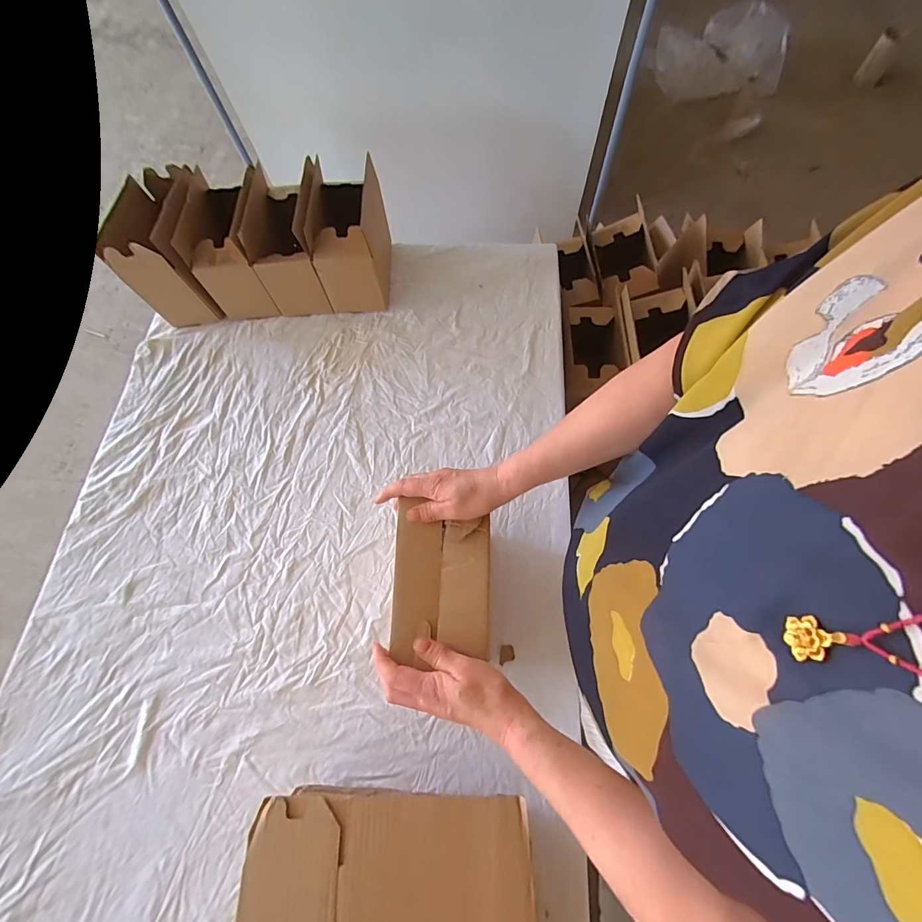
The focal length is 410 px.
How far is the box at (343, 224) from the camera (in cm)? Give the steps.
Opposite edges: (368, 154), (379, 311)
Physical size ~ 30.4 cm
Size in pixels = sqrt((379 - 368)**2 + (311 - 154)**2) = 157 px
Depth = focal length * physical size / size in pixels = 410 * 30.4 / 157 = 79.4 cm
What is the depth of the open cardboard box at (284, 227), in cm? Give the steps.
Opposite edges: (260, 166), (280, 314)
Physical size ~ 28.7 cm
Size in pixels = sqrt((280 - 260)**2 + (314 - 166)**2) = 149 px
Depth = focal length * physical size / size in pixels = 410 * 28.7 / 149 = 79.0 cm
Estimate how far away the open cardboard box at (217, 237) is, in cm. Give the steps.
Opposite edges: (200, 173), (227, 317)
Physical size ~ 28.2 cm
Size in pixels = sqrt((227 - 200)**2 + (317 - 173)**2) = 147 px
Depth = focal length * physical size / size in pixels = 410 * 28.2 / 147 = 78.7 cm
